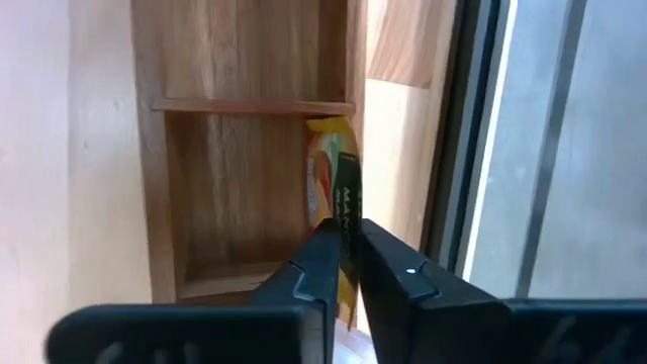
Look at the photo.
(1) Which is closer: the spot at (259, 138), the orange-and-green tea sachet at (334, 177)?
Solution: The orange-and-green tea sachet at (334, 177).
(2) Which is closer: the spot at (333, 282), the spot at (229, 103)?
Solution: The spot at (333, 282).
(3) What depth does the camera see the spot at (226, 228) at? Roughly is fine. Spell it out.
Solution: Six inches.
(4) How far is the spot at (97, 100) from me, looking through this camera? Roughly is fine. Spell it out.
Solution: Six inches.
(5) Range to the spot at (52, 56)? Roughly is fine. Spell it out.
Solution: Five inches.
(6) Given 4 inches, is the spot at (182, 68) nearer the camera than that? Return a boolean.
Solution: False
